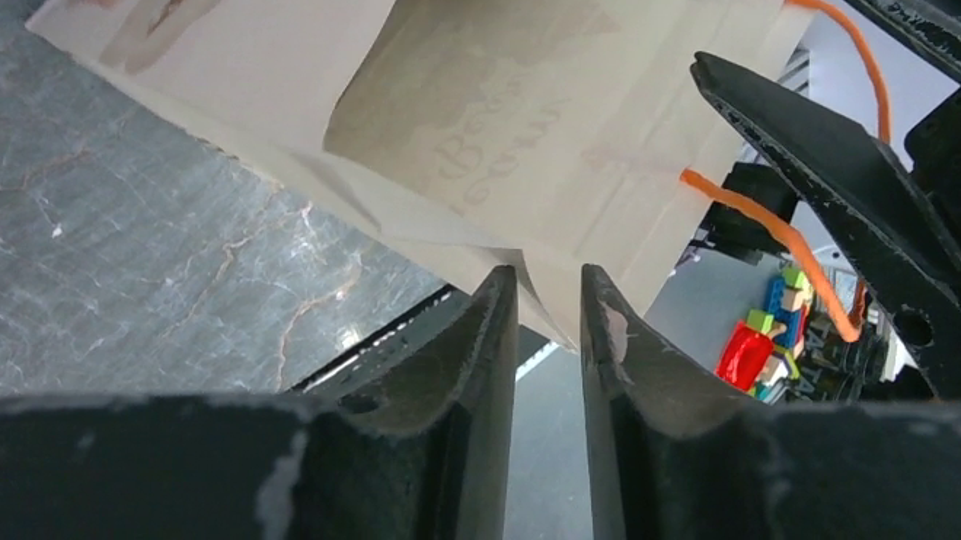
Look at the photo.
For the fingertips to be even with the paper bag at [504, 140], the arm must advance 8.9 centimeters.
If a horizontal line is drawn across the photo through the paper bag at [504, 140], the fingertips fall below it.
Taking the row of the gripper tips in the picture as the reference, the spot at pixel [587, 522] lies below it.
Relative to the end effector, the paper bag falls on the left.
